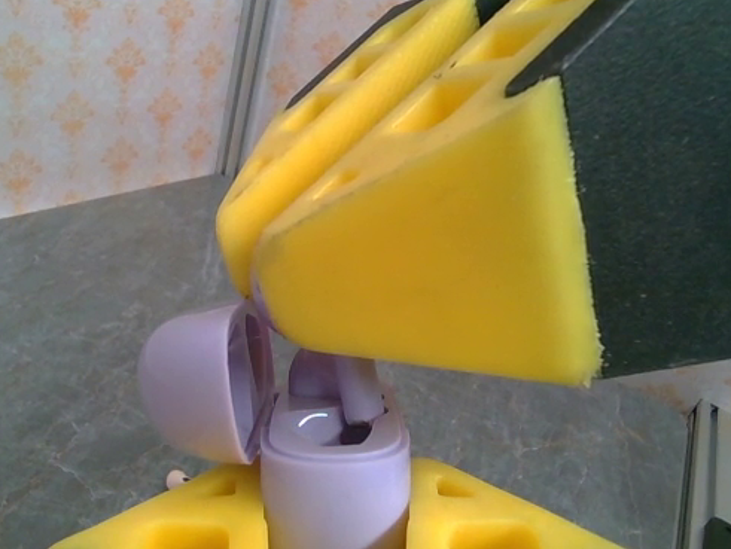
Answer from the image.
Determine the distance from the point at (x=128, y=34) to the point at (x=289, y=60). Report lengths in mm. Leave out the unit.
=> 235
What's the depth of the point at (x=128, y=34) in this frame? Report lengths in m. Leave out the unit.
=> 0.686
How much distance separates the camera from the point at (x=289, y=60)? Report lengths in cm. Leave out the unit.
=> 84.2
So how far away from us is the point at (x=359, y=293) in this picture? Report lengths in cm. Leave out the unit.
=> 6.8
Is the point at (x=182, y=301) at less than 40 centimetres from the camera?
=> no
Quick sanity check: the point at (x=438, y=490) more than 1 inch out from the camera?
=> yes
